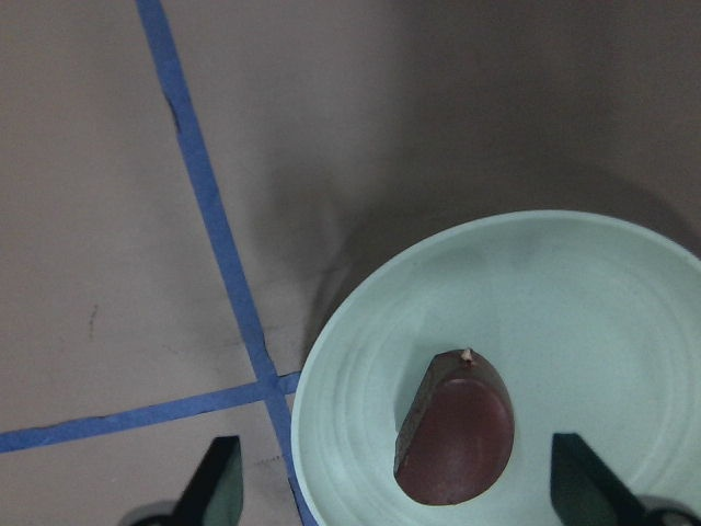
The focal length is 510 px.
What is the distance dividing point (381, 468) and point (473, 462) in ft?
0.200

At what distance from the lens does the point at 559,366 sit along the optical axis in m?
0.231

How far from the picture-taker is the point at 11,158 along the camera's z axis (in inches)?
8.30

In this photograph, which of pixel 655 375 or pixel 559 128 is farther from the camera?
pixel 655 375

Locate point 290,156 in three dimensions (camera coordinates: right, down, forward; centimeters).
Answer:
(-2.7, -4.4, 20.9)

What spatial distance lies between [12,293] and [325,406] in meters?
0.150

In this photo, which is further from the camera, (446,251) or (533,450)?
(533,450)

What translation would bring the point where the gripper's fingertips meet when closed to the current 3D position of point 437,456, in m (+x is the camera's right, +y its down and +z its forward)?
(0.021, 0.019, 0.041)

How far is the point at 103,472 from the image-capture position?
0.838 feet

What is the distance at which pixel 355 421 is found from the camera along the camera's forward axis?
23.7 cm

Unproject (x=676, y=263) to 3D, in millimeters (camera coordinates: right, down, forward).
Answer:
(124, 1, 195)

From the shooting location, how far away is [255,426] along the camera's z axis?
0.806ft

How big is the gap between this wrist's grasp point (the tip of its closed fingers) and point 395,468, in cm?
6.3

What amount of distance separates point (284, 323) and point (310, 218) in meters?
0.050

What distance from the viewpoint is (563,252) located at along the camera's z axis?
211 mm

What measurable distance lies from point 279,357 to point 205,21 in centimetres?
14.4

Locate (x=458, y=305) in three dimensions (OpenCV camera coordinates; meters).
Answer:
(0.045, 0.019, 0.222)

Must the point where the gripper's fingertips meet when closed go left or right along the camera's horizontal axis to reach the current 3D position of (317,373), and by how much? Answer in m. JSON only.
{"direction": "left", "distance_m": 0.028}

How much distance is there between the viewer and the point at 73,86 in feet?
0.663

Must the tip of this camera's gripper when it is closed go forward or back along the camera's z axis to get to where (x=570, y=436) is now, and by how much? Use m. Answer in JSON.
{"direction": "back", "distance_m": 0.021}

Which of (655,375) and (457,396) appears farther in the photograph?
(655,375)

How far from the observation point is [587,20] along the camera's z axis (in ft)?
0.631

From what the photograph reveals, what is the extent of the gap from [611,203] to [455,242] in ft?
0.235

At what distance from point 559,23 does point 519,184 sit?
0.204 ft

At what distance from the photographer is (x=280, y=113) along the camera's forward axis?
204 millimetres
